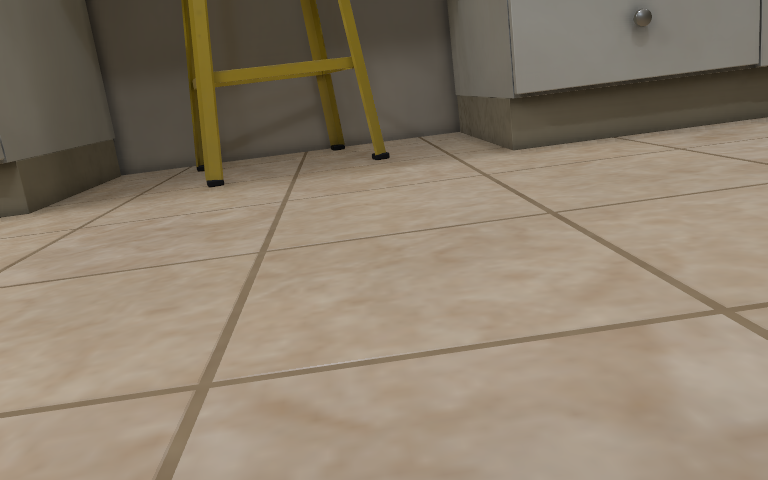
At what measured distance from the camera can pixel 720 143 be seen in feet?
3.324

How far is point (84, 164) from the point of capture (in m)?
1.474

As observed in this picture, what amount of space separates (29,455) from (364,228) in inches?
17.79

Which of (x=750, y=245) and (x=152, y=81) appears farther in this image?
(x=152, y=81)

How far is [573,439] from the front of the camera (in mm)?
273

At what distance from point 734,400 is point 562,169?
69.6 centimetres

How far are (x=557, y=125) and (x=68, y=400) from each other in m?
1.049

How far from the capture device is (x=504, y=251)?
0.565m

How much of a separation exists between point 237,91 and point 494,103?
0.730 m

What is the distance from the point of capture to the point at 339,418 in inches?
12.38

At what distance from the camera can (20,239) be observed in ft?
3.052

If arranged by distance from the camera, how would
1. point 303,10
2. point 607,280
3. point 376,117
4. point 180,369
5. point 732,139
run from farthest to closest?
point 303,10, point 376,117, point 732,139, point 607,280, point 180,369

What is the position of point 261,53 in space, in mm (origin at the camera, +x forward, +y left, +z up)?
(1681, 322, 491)

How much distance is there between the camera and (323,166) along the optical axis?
135.9 centimetres

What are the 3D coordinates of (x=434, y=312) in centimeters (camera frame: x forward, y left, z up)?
(44.0, -3.5, -5.0)

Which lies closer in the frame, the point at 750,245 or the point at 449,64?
the point at 750,245

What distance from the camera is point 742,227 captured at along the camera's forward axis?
548mm

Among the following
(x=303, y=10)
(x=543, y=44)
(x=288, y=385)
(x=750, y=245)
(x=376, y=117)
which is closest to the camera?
(x=288, y=385)

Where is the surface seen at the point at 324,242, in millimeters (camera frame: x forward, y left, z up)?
(682, 64, -3)

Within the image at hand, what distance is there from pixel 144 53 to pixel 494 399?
63.28 inches

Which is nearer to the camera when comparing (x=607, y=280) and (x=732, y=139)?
(x=607, y=280)

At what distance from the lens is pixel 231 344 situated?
428mm

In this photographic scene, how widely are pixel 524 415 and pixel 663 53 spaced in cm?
106.1
